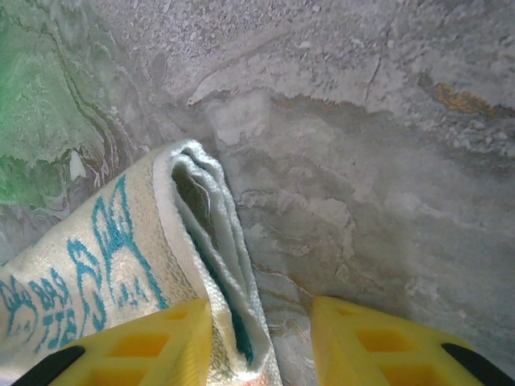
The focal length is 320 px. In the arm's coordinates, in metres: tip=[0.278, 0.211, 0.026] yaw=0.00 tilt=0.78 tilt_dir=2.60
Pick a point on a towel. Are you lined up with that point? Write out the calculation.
Towel: at (154, 243)
Spot straight below the gripper: (283, 300)
Offset right in the image ≈ -0.032 m
Offset up in the image ≈ 0.019 m
Image right, in the arm's axes = (cos(yaw), sin(yaw)) = (cos(0.00), sin(0.00)) = (1.000, 0.000)
Image up, in the arm's axes = (-sin(yaw), cos(yaw)) = (0.000, 1.000)
Move = offset right · image right + offset up · image up = -0.032 · (1.000, 0.000) + 0.019 · (0.000, 1.000) = (-0.032, 0.019) m
New position = tip + move = (0.278, 0.211) + (-0.032, 0.019) = (0.246, 0.230) m
Distance to move = √((-0.032)² + 0.019²) = 0.037 m
Lined up (within 0.02 m)? 0.037 ≥ 0.02, so no
